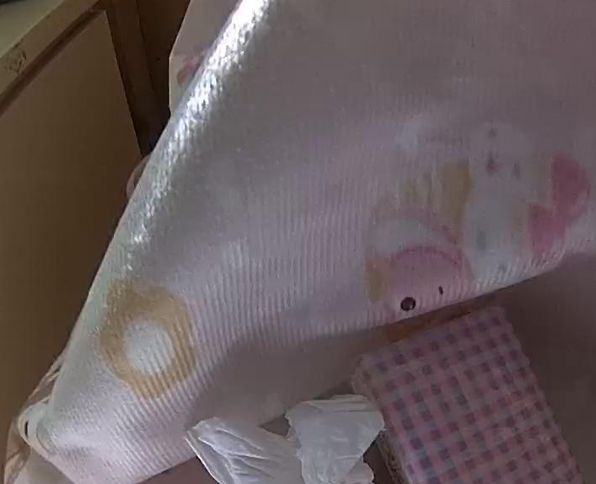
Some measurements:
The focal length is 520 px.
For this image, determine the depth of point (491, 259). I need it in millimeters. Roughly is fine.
It's about 125 mm away.

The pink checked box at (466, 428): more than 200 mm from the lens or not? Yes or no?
no

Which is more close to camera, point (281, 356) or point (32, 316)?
Point (281, 356) sits closer.

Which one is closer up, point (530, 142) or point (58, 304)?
Going with point (530, 142).

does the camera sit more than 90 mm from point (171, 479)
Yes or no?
yes

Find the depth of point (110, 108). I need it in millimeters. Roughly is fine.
About 472 mm.

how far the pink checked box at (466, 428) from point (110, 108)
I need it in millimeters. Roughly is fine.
Looks like 448 mm.

